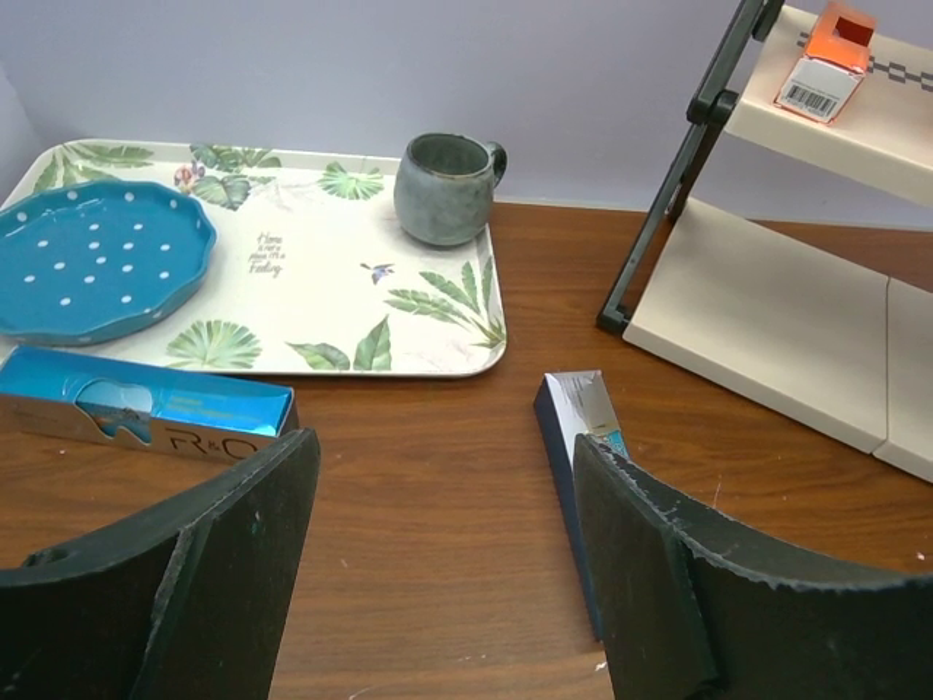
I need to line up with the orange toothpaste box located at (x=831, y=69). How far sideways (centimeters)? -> I'd say 21.7cm right.
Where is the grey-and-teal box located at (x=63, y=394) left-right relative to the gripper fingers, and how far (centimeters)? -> Should be 25.8cm left.
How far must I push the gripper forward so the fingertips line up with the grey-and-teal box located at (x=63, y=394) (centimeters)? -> Looks like 14.5cm.
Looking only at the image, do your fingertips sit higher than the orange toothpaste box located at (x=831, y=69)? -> No.
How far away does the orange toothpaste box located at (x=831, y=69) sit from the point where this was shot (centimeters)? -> About 32.7cm from the camera.
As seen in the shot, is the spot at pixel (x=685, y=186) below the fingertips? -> No.
